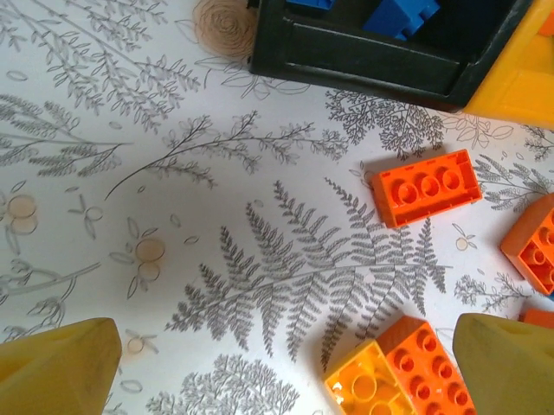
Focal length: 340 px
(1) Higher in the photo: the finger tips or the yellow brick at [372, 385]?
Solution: the finger tips
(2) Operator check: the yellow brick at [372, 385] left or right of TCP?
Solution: right
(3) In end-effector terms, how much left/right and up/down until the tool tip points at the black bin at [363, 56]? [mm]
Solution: right: 38 millimetres and up: 67 millimetres
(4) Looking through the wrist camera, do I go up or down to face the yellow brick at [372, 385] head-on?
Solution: down
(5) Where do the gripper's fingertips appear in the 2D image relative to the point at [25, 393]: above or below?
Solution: above
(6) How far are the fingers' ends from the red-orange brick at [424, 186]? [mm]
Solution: about 139 millimetres
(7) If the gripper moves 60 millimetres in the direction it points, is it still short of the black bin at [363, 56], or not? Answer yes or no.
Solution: yes
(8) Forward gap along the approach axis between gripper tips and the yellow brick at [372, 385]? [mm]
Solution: about 37 millimetres
